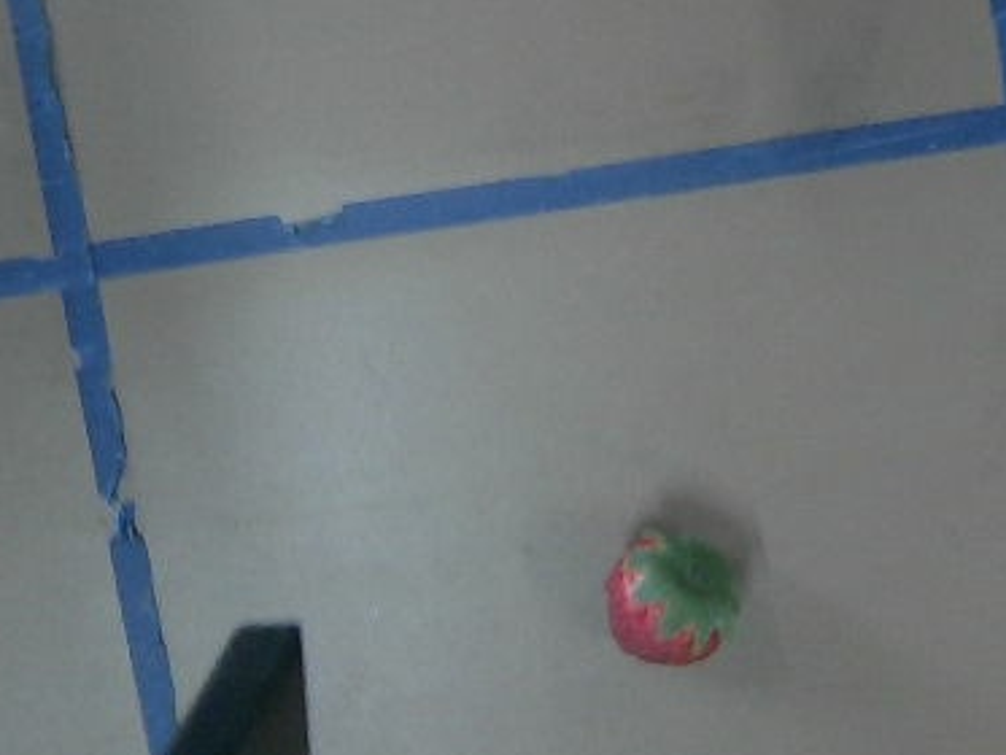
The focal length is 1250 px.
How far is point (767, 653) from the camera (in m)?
0.330
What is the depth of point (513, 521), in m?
0.327
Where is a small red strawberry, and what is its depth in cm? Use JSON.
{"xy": [672, 583], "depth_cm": 30.6}
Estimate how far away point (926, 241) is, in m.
0.318
